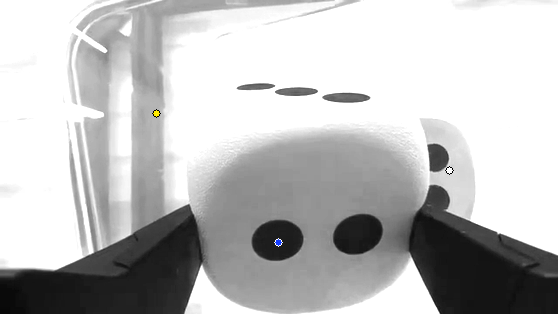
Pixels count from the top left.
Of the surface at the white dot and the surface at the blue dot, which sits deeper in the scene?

the surface at the white dot

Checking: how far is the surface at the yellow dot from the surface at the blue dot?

23.2 cm

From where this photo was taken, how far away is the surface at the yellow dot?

27.2 cm

